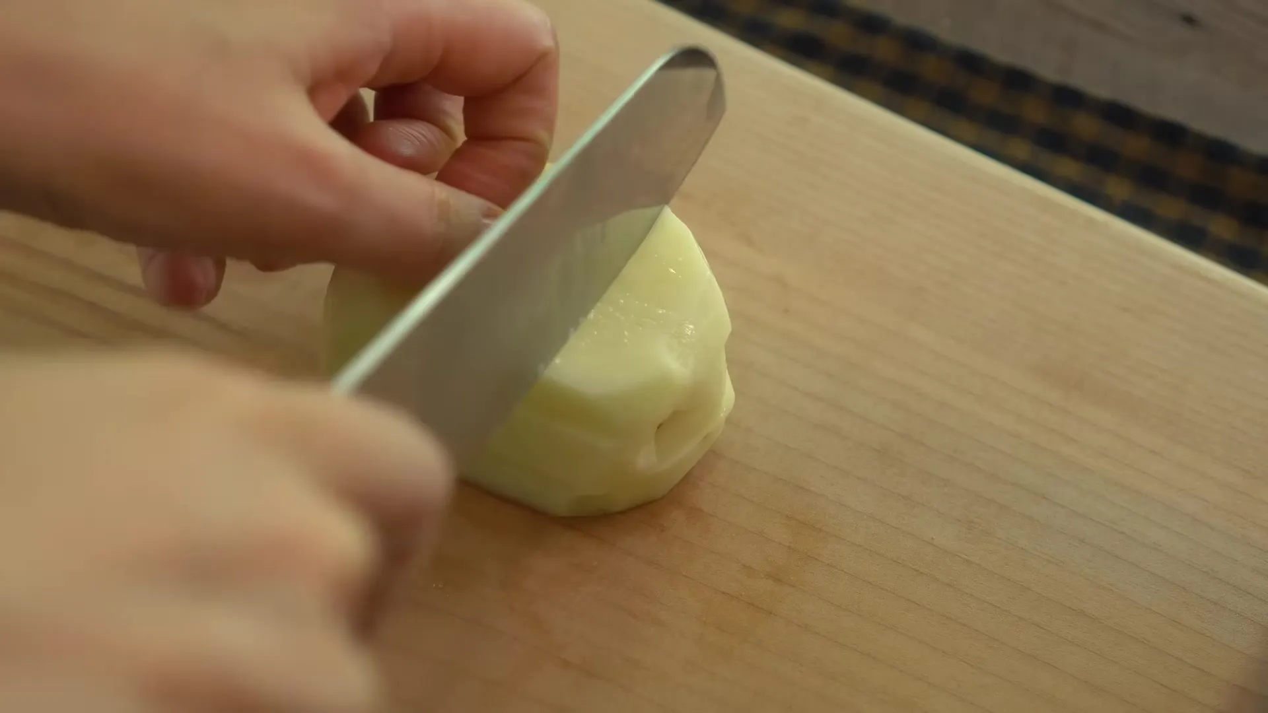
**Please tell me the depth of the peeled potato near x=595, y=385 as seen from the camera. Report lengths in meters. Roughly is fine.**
Approximately 0.29 m.

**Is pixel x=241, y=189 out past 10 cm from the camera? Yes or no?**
yes

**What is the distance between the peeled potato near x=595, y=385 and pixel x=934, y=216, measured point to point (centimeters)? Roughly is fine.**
It comes to 12 cm.

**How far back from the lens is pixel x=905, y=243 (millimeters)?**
Looks like 362 mm.

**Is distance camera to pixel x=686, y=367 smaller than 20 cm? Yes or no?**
no

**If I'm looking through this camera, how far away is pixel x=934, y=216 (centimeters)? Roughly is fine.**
Its depth is about 37 cm.

